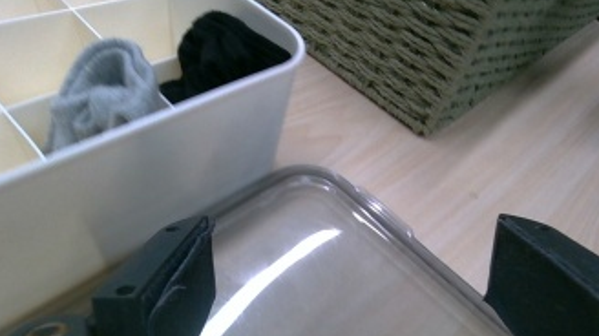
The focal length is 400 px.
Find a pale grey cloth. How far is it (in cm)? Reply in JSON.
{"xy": [108, 95], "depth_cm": 14.0}
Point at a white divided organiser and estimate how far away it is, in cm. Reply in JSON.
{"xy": [39, 218], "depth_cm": 12.9}
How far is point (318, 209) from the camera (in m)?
0.222
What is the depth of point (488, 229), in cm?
23.8
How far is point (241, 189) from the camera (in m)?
0.216
